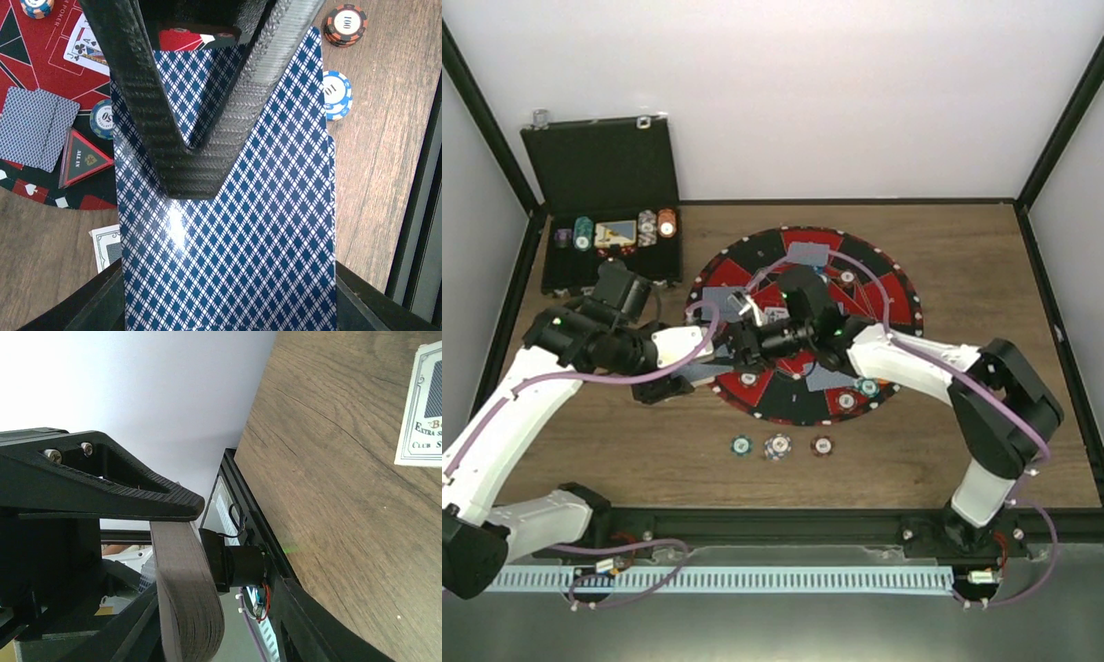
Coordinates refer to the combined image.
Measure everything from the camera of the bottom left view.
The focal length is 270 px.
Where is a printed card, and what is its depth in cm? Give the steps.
Location: (421, 406)
Edge pixels: (418, 349), (418, 466)
Size in pixels = 466 - 349 = 117 px
Actual size ≈ 9.2 cm
Distance from the camera = focal length · actual size / size in pixels = 270 · 9.2 / 117 = 21.2 cm
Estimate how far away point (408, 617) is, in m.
0.219
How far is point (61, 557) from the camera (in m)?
0.141
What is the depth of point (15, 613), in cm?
12.4
